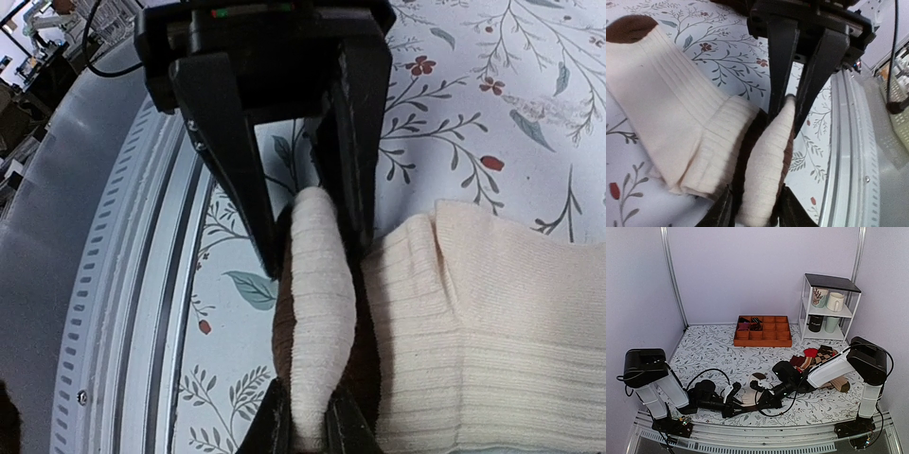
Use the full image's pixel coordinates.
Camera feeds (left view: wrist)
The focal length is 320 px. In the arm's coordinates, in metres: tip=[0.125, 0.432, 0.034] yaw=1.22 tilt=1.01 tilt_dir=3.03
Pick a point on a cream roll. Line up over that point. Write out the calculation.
Cream roll: at (319, 303)
Spot straight below the gripper: (308, 389)
Gap right in the image ~ 0.011 m
Gap up in the image ~ 0.023 m
Image right, in the arm's axes = (cos(yaw), sin(yaw)) = (cos(1.22), sin(1.22)) = (0.344, 0.939)
Image up, in the arm's axes = (-sin(yaw), cos(yaw)) = (-0.939, 0.344)
Move = gap right * image right + gap up * image up = 0.011 * (0.344, 0.939) + 0.023 * (-0.939, 0.344) = (-0.018, 0.018) m
Goal = tip + move = (0.125, 0.432) + (-0.018, 0.018) = (0.107, 0.450) m
Distance to move = sqrt((-0.018)**2 + 0.018**2) = 0.025 m
Already lined up (within 0.02 m)? 0.025 >= 0.02, so no
